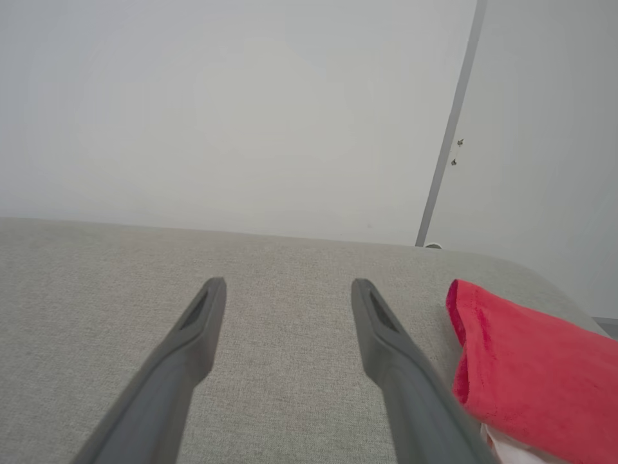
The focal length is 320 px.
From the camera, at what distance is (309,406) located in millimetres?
225

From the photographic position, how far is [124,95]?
20.96 inches

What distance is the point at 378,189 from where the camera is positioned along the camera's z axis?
0.643 meters

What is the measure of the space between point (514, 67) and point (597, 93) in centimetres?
17.6

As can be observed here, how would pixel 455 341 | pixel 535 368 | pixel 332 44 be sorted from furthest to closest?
pixel 332 44 > pixel 455 341 > pixel 535 368

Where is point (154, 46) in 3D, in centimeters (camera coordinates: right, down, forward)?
(-25.8, -30.9, 50.3)

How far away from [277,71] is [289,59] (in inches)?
1.07

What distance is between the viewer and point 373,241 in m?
0.695

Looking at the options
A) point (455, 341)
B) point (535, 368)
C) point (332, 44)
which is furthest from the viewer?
point (332, 44)

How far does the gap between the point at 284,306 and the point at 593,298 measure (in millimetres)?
896

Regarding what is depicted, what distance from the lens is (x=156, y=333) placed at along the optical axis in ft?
0.866

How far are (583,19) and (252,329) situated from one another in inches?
29.59

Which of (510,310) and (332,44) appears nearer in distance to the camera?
(510,310)

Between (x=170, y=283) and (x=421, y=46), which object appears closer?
(x=170, y=283)

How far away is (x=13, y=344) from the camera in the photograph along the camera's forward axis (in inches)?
9.48

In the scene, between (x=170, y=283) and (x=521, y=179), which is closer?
(x=170, y=283)

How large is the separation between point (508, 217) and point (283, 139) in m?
0.522

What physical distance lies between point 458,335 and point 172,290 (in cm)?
26.5

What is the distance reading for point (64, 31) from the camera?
477 millimetres

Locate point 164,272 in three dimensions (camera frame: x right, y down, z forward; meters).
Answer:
(-0.162, 0.045, 0.343)

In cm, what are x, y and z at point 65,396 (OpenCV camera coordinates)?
(-17.3, 11.8, 20.9)

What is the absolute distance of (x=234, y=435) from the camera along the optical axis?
202 millimetres

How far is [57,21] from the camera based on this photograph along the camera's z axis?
47.0cm
